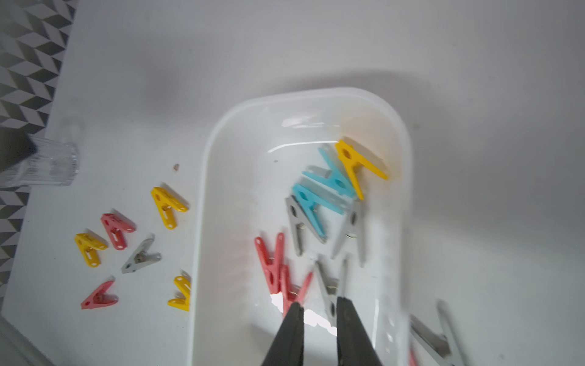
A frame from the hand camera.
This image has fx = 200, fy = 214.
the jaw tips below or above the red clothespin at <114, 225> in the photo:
below
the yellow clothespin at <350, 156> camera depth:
0.186 m
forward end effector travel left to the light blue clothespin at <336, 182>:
0.109 m
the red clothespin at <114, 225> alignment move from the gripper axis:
left 0.245 m; down 0.074 m
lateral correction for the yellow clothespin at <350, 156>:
right
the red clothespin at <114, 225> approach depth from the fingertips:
0.154 m
